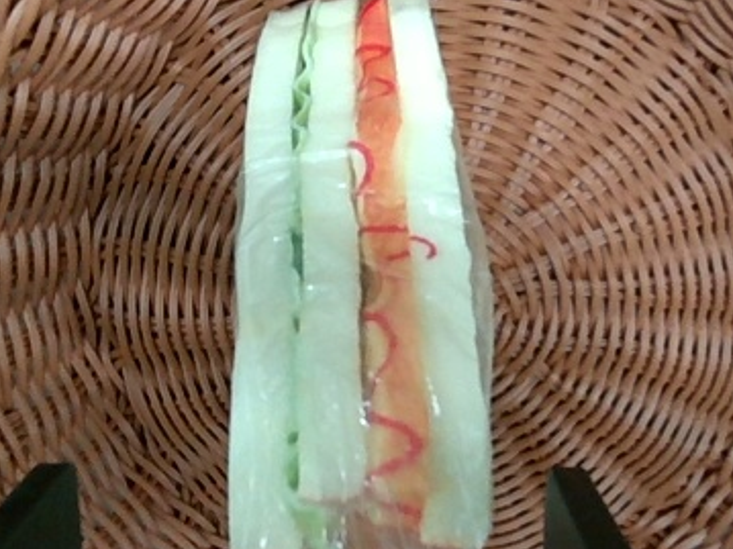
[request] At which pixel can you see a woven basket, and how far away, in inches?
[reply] (x=699, y=235), 9.6 inches
